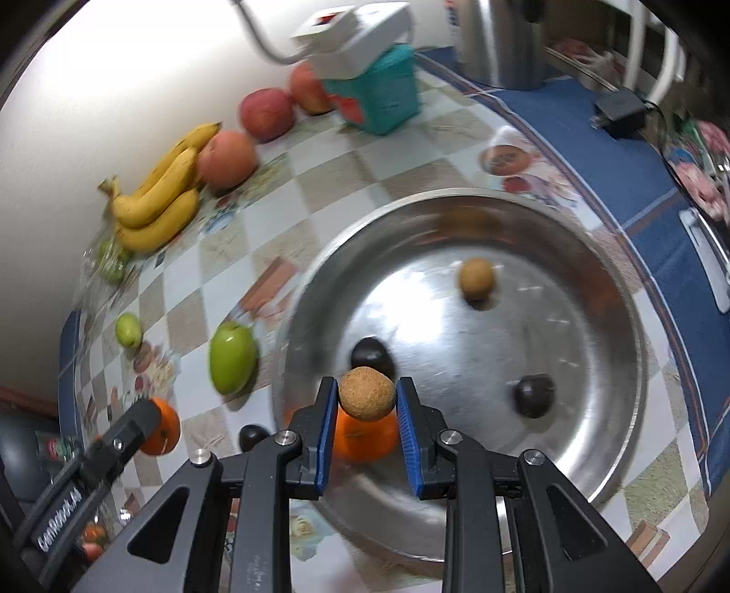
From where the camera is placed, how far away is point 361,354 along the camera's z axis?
0.546 feet

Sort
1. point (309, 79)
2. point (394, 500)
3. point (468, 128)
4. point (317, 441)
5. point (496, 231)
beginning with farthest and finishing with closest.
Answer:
point (309, 79)
point (468, 128)
point (496, 231)
point (394, 500)
point (317, 441)

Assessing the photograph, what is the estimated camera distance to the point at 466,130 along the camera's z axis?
219 millimetres

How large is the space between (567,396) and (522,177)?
177 mm

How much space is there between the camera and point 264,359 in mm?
209

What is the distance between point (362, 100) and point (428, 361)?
0.770 ft

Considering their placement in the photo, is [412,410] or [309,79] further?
[309,79]

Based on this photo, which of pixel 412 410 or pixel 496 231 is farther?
pixel 496 231

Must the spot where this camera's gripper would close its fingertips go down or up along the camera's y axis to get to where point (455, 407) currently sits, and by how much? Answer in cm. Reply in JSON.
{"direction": "down", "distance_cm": 2.2}

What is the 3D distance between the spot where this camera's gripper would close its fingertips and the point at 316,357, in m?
0.064

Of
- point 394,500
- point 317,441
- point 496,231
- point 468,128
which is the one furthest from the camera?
point 468,128

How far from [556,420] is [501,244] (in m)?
0.125

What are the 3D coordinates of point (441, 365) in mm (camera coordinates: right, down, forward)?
(50, 33, 171)

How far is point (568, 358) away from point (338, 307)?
0.161m

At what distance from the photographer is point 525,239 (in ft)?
0.533

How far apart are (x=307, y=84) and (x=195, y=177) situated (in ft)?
0.608

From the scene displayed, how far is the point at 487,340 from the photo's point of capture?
0.167 metres

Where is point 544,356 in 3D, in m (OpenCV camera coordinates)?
(0.117, 0.028, 0.153)

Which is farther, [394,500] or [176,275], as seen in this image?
[176,275]

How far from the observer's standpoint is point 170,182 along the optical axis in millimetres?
253

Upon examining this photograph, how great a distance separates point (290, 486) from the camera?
66 millimetres

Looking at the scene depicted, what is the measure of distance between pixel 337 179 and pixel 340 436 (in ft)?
0.710

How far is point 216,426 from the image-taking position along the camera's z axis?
0.206 meters

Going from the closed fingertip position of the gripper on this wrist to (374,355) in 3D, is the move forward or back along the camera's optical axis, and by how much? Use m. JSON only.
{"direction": "forward", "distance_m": 0.035}

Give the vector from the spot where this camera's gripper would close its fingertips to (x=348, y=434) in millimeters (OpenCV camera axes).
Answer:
(-9, 29, 13)

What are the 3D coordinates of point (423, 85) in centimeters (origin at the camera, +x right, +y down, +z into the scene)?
(7.5, -28.9, 26.1)

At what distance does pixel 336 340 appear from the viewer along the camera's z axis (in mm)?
191
